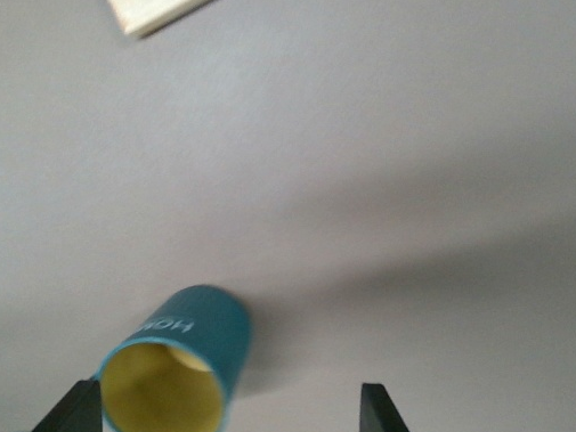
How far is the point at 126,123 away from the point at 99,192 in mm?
58

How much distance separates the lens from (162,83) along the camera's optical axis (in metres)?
0.312

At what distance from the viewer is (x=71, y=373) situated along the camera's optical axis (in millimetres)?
371

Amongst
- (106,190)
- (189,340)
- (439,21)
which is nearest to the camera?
(189,340)

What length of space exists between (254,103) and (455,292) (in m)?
0.195

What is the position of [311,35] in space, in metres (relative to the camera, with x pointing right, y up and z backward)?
(0.015, 0.119, -0.295)

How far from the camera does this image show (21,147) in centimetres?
33.3

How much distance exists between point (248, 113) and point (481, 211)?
17.4 centimetres

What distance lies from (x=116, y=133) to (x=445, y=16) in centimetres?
23.7

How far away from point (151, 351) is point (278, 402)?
0.114 metres

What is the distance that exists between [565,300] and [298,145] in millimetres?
214

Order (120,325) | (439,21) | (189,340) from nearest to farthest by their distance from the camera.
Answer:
1. (189,340)
2. (439,21)
3. (120,325)

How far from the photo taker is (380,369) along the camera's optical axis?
33.8cm

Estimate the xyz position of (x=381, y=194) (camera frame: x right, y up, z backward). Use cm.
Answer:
(6.4, 1.5, -31.1)

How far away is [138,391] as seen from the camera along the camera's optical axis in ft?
0.924

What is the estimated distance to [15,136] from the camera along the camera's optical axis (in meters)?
0.332

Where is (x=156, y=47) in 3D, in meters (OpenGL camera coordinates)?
(-0.092, 0.118, -0.307)

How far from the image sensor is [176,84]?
311mm

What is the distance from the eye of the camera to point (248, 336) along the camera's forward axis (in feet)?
1.084

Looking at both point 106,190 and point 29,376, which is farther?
point 29,376

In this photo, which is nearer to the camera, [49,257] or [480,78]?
[480,78]

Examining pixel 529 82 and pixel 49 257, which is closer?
pixel 529 82

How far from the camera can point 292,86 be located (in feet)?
0.995
